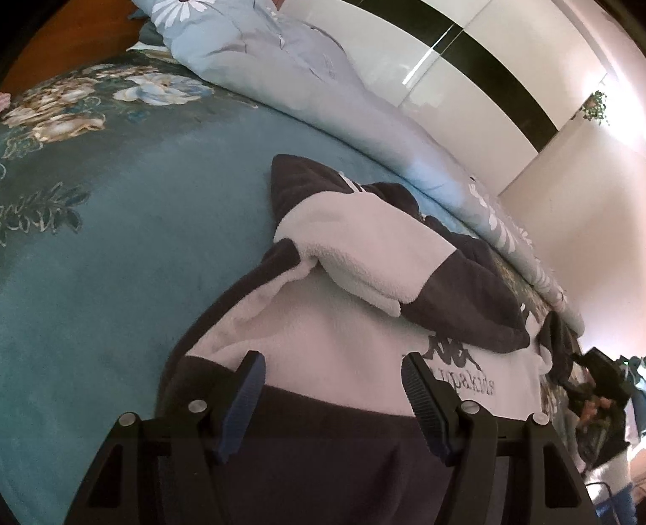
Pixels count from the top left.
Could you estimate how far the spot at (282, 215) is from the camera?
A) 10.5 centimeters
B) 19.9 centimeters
B)
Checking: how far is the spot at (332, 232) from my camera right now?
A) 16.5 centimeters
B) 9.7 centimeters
A)
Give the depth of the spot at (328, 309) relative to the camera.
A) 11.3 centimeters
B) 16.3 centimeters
B)
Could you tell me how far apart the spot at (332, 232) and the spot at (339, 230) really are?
0.6 centimeters
